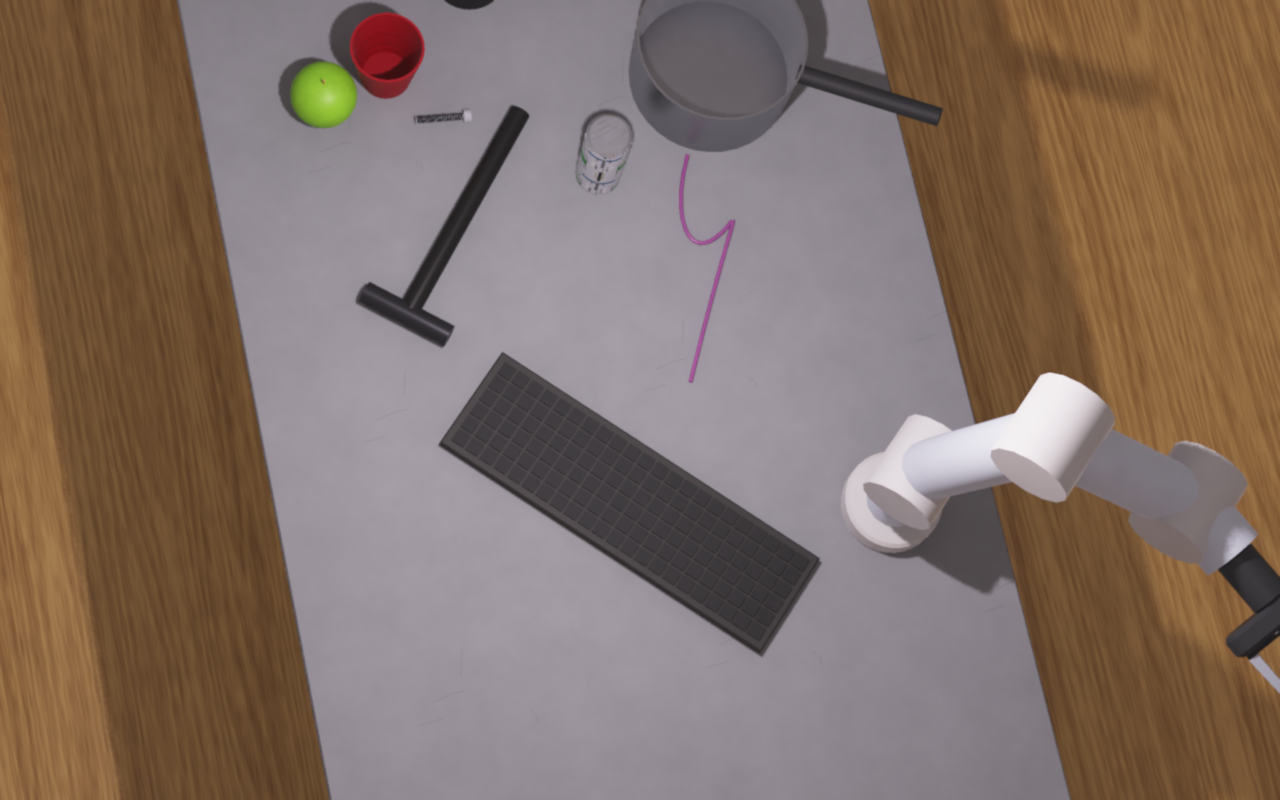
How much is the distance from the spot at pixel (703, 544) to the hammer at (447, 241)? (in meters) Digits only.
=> 0.46
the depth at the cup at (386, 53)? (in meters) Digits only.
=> 3.24
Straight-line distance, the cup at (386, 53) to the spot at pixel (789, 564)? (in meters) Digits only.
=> 0.77
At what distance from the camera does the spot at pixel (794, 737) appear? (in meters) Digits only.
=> 3.09
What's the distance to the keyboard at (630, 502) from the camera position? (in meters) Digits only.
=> 3.12
